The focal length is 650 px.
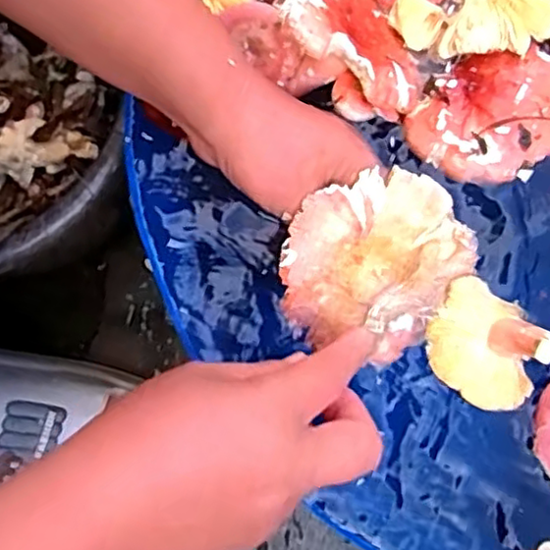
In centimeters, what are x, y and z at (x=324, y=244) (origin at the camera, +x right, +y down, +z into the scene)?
(2.8, -1.7, 36.1)

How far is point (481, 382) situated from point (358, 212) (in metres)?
0.11

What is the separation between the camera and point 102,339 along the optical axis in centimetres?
57.8

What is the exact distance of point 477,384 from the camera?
35.3cm

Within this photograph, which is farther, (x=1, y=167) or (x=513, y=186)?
(x=1, y=167)

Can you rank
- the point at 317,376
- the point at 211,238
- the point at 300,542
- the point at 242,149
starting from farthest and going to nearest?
the point at 300,542, the point at 211,238, the point at 242,149, the point at 317,376

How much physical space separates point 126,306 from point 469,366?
33.2cm

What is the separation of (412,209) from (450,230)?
2.5cm

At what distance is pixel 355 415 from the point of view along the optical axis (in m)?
0.33

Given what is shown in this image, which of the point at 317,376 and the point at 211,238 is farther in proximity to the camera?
the point at 211,238

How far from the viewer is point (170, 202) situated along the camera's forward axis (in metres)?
0.38

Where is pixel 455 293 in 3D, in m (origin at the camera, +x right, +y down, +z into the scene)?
(0.101, 0.010, 0.362)

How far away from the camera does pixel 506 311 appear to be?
35.9 centimetres

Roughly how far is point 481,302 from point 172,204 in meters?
0.18

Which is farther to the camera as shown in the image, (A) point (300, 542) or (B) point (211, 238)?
(A) point (300, 542)

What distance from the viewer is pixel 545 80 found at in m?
0.37

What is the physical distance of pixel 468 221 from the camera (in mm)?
371

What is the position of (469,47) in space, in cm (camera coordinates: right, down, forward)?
(11.3, -13.2, 36.3)

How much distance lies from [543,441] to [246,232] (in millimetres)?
197

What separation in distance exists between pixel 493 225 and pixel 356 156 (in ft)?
0.29

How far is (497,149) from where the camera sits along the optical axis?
1.201 ft

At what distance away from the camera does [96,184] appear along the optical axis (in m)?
0.44

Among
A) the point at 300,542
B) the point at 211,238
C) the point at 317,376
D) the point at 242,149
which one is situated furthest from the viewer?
the point at 300,542
